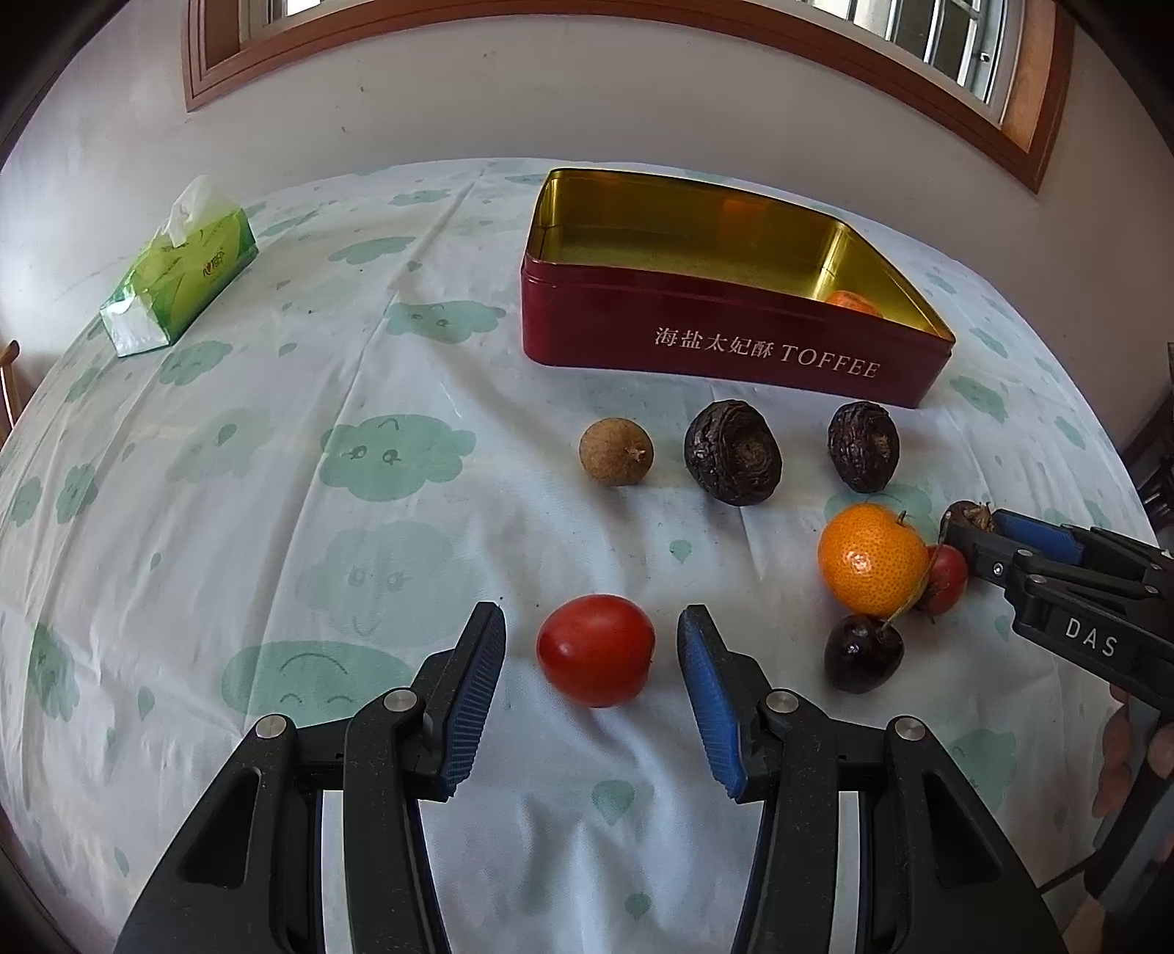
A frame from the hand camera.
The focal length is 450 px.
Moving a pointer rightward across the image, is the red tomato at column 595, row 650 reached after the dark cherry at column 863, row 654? No
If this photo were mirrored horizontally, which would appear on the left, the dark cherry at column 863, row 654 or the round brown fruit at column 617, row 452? The dark cherry
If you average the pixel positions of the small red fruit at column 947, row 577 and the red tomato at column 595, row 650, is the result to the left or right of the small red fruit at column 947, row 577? Left
